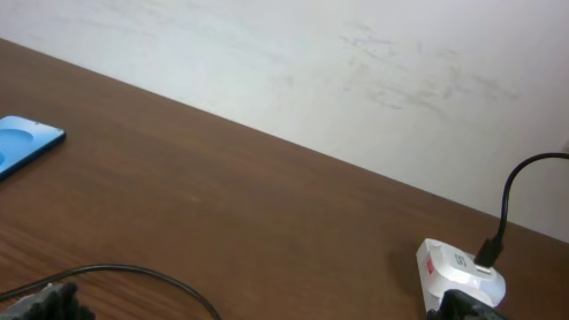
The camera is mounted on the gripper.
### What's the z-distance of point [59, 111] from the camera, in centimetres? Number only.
49.3

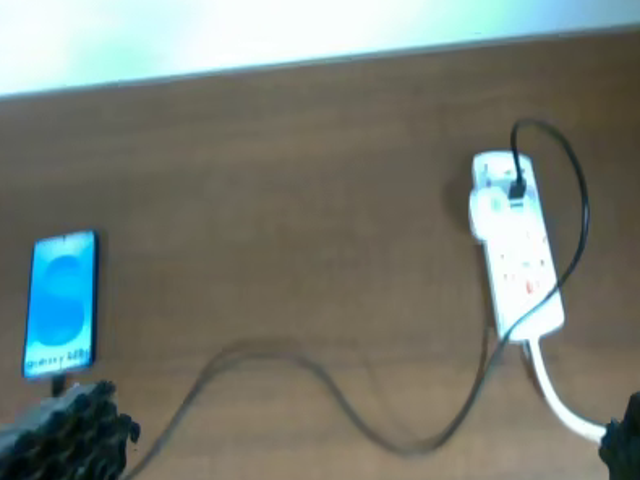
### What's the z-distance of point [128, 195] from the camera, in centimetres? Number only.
66.8

